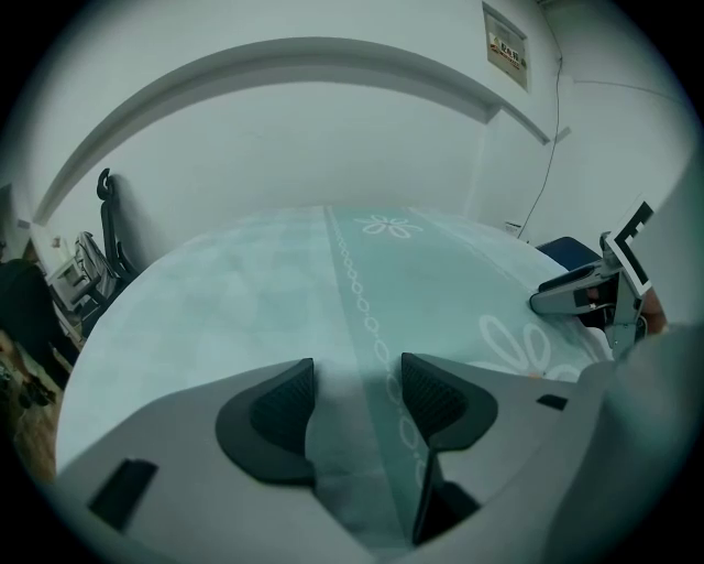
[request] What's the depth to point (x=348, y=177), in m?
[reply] Approximately 0.764 meters
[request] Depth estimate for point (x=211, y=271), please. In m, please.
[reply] Approximately 0.185 meters
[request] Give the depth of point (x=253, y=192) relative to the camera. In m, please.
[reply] Approximately 0.709 meters
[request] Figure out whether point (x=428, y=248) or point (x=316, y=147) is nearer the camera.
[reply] Point (x=428, y=248)
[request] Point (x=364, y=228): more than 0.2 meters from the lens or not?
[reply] Yep
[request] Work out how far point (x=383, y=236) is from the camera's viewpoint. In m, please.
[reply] Approximately 0.292 meters
